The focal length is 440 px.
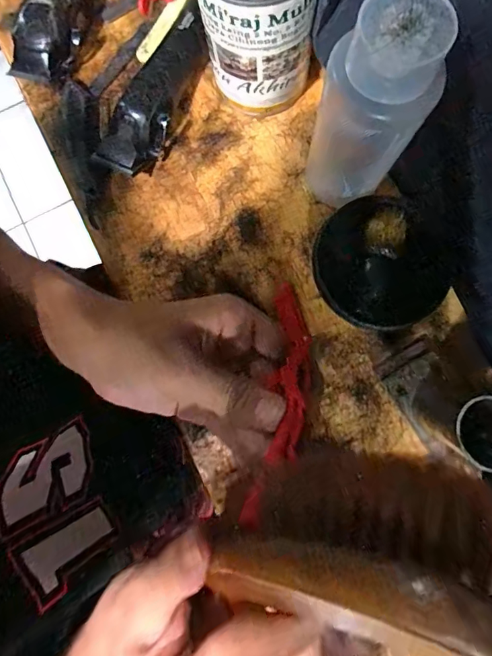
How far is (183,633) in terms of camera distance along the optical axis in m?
0.24

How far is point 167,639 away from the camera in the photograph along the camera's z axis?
0.23m

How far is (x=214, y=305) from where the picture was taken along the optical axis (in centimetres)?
24.3

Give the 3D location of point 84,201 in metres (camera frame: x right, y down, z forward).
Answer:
(-0.141, -0.116, 0.369)

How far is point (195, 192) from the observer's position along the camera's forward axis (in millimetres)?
369

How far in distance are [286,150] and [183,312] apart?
206mm

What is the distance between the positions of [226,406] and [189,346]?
33mm

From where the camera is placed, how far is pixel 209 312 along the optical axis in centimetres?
24.1

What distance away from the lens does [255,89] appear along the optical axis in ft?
1.06

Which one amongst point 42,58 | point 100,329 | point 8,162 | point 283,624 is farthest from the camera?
point 8,162

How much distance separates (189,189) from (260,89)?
4.16 inches

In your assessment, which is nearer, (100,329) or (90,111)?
(100,329)

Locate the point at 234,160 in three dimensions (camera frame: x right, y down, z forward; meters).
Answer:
(-0.011, -0.155, 0.369)

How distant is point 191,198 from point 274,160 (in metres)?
0.08

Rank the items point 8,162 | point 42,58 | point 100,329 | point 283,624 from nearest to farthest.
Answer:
point 283,624 < point 100,329 < point 42,58 < point 8,162

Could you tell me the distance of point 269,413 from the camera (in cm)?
21.9

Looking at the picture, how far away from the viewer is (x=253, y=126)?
0.37m

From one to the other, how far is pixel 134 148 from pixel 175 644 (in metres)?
0.32

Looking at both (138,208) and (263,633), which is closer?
(263,633)

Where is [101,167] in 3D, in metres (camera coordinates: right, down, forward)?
(-0.124, -0.142, 0.354)

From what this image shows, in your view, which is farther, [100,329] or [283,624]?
[100,329]

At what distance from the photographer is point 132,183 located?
0.37 metres

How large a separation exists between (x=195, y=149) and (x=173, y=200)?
0.05 m
